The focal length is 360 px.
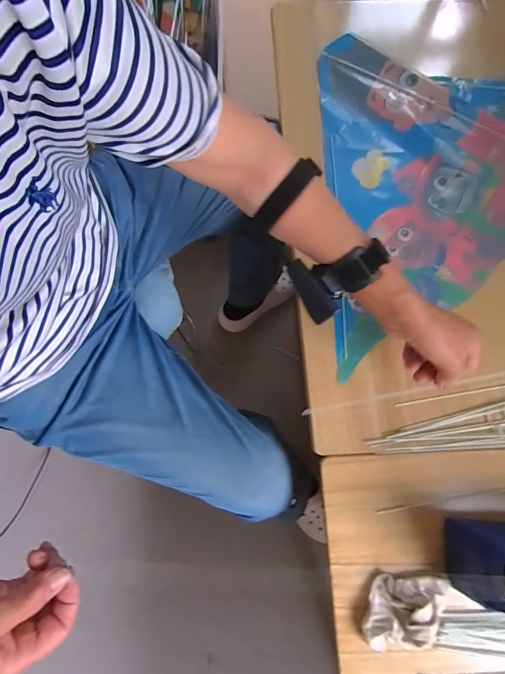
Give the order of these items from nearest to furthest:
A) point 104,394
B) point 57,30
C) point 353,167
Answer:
point 57,30 < point 104,394 < point 353,167

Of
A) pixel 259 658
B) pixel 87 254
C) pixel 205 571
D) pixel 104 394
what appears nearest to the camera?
pixel 87 254

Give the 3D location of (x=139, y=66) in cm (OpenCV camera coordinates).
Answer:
(-6.3, -15.1, 19.6)

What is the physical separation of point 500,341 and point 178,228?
0.478m

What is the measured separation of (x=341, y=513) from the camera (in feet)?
1.392

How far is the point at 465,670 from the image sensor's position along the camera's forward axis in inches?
15.29

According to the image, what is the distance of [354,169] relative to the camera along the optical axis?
54.9 cm

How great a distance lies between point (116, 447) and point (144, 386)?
0.079 metres

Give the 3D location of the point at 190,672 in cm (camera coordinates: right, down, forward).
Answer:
(-13.8, 74.0, 78.8)

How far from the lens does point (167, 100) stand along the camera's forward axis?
0.218 m

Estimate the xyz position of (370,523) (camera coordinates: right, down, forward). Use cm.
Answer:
(13.8, 21.8, 42.2)

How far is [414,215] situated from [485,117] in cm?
20.8

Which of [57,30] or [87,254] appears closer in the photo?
[57,30]

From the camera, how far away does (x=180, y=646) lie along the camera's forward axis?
2.681 feet

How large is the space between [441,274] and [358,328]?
14.9 centimetres

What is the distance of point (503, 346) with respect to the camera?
1.609 feet

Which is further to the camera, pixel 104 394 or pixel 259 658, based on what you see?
pixel 259 658

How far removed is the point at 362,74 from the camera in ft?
1.921

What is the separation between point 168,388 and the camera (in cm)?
46.7

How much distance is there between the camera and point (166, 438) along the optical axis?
0.427 meters

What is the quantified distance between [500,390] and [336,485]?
24.7cm

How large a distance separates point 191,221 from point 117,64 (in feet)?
1.144

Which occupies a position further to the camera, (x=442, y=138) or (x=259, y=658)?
(x=259, y=658)
